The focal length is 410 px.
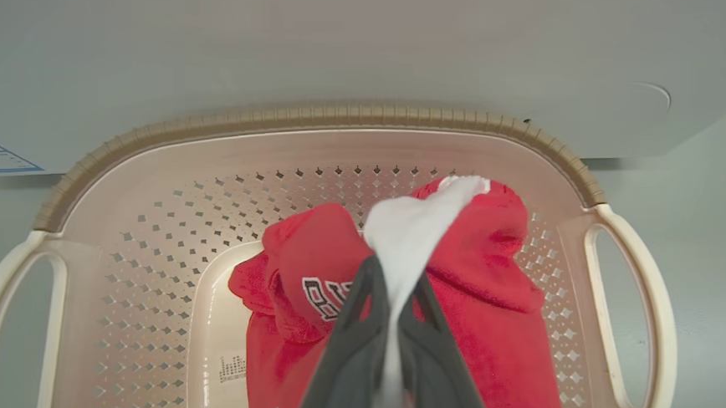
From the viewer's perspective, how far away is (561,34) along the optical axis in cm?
19.2

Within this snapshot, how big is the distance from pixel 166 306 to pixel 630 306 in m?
0.39

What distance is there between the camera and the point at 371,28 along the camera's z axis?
0.20m

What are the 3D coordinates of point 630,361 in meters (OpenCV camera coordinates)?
(0.240, 0.142, 0.338)

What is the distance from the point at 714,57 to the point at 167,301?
34.6cm

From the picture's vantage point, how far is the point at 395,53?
0.710 feet

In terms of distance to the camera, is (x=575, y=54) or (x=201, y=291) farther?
(x=201, y=291)

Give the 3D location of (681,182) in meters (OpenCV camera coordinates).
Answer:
(0.342, -0.024, 0.410)

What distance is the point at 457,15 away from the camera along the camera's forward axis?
185 millimetres

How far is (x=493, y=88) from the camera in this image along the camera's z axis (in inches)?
9.60

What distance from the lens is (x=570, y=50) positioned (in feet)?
0.67

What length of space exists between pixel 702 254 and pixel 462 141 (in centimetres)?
36.4

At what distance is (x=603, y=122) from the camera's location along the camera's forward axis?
0.913 ft

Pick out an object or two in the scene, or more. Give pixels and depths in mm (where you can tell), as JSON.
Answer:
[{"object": "clothes", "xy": [499, 343]}, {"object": "cream perforated basket", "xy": [315, 119], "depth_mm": 217}]

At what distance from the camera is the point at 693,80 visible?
218 mm

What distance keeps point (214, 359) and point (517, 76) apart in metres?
0.27

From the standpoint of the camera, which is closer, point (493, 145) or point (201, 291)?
point (493, 145)
